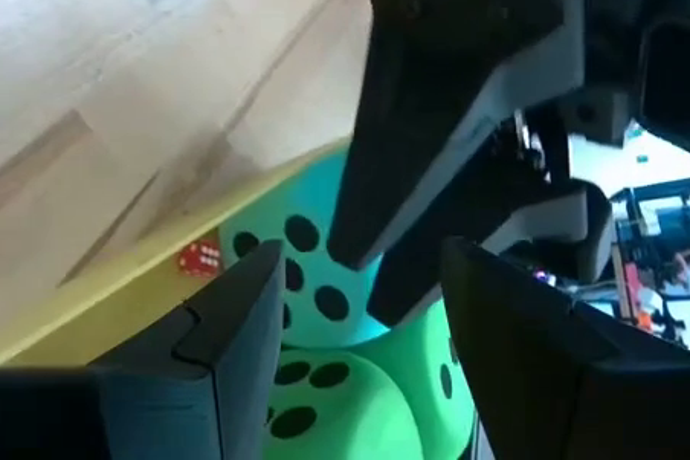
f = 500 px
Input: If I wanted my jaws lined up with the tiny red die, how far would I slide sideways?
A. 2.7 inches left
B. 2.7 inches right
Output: A. 2.7 inches left
